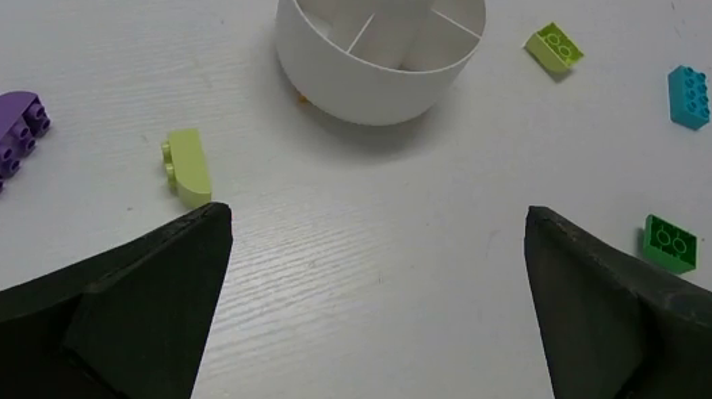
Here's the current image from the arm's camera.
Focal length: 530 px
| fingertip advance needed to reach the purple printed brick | 13 cm |
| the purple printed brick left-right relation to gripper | Left |
